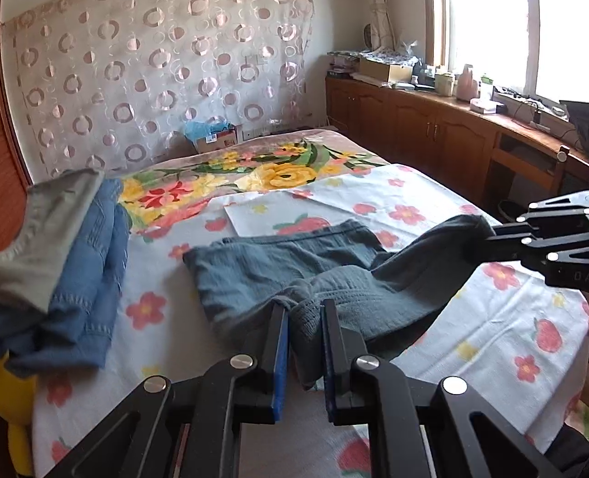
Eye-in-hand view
Input: Work out how far the surface at (148, 23) is from the camera's viewpoint.
a. 128 centimeters
b. 83 centimeters
Output: a.
Input: Can you tell how far the surface at (340, 445) is from the camera?
a. 17 centimeters
b. 9 centimeters
Output: a.
Input: Depth of the surface at (375, 63) minus depth of the surface at (354, 457)?
a. 143 centimeters
b. 305 centimeters
Output: a.
Input: Taking the surface at (167, 313) as the reference, how far behind it is the surface at (342, 130) in depth?
a. 291 centimeters
b. 186 centimeters
c. 453 centimeters
Output: b.
